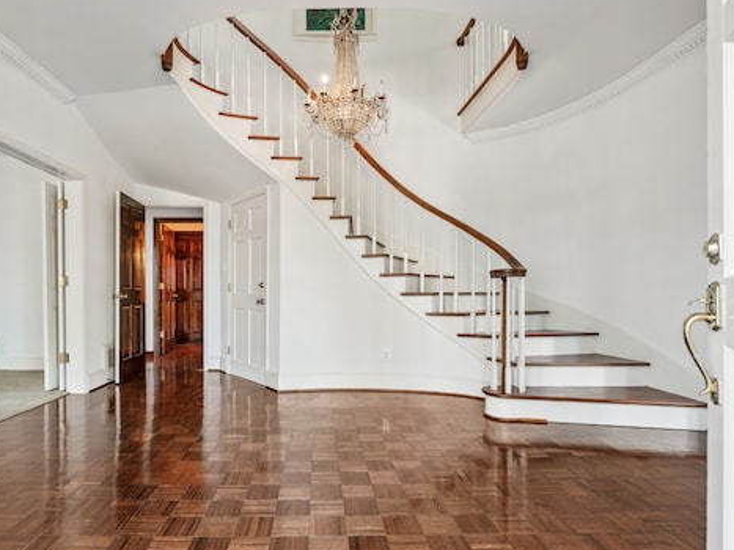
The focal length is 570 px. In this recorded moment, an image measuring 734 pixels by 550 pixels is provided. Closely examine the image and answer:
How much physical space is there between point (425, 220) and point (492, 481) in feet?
11.3

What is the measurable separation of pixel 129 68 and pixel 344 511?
332 cm

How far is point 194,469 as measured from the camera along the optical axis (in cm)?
287

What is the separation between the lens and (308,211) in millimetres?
5367

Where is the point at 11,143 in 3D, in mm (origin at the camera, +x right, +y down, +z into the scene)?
(-2393, -885, 3664)

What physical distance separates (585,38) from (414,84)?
2956mm

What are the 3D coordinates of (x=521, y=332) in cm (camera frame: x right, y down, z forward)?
(111, 42, 424)

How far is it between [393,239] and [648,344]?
8.51 feet

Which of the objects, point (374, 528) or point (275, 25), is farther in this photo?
point (275, 25)

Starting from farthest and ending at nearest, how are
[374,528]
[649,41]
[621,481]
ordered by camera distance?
[649,41] → [621,481] → [374,528]

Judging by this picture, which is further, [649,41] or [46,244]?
[46,244]

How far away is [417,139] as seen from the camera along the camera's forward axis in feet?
21.0

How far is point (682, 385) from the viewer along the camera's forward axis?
4180 mm

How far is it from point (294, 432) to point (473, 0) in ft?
9.19

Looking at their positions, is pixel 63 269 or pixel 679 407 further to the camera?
pixel 63 269

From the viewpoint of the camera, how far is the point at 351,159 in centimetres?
597

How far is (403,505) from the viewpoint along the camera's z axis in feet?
8.08

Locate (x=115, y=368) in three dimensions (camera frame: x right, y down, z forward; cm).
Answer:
(-248, 92, 538)

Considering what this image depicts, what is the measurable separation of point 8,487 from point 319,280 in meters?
3.25

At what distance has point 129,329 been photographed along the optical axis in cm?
569

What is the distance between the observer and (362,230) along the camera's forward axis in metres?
6.13

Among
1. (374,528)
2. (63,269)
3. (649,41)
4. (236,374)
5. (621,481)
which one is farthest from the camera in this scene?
(236,374)

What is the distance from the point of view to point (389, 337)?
5.37 metres
